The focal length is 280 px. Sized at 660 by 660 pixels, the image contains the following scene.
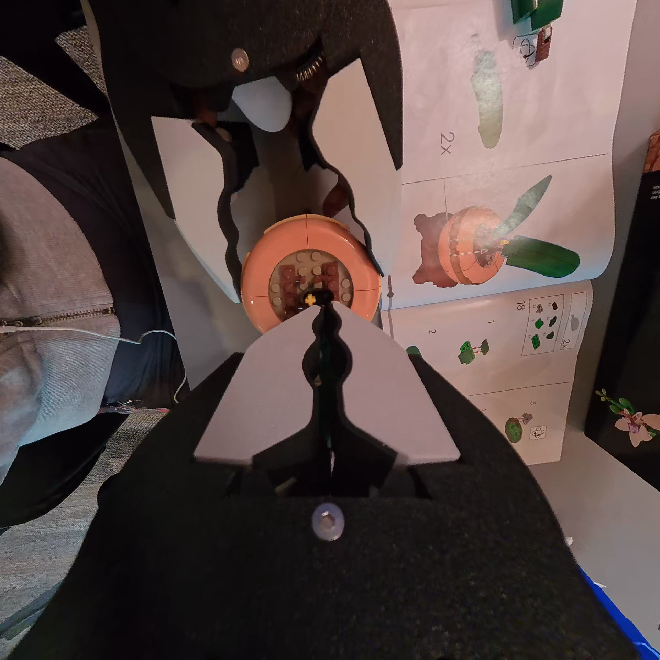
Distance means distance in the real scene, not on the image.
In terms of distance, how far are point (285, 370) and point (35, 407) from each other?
0.892 ft

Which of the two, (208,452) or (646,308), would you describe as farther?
(646,308)

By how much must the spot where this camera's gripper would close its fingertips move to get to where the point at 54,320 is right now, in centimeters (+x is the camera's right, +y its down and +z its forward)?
(-23.1, 0.2, 9.0)

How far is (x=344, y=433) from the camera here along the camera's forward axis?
2.75 inches

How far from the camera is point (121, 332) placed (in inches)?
11.34

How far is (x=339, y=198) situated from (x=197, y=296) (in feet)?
0.449

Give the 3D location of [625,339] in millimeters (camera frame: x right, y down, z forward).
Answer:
(247, 8, 231)

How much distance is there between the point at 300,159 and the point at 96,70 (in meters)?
0.968

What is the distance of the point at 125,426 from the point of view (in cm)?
107.7

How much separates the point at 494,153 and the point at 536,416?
0.242 m

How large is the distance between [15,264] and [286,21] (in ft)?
0.875

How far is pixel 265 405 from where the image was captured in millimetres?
76

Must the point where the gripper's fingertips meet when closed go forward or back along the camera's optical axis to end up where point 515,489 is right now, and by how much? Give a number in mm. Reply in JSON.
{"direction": "back", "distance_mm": 85}

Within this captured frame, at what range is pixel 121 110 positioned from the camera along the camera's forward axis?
10.8 centimetres

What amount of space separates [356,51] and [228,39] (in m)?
0.044

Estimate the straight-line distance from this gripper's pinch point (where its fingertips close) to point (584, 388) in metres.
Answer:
0.284

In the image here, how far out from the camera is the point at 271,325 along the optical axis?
0.530ft

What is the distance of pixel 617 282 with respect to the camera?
23.3 cm

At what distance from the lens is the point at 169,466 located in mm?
61

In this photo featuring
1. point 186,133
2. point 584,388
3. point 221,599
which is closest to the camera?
point 221,599

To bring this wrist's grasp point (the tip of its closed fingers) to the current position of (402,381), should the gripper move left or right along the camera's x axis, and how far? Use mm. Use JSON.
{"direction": "right", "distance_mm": 23}

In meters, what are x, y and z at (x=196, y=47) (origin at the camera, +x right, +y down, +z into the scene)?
(-0.045, -0.096, 0.094)

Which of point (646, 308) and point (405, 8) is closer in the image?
point (405, 8)

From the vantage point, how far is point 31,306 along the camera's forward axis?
0.714 feet

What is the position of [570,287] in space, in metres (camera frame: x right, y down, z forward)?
(0.200, -0.035, 0.230)

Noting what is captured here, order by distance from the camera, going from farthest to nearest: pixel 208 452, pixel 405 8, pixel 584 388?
pixel 584 388 > pixel 405 8 > pixel 208 452

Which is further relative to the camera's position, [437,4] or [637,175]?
[637,175]
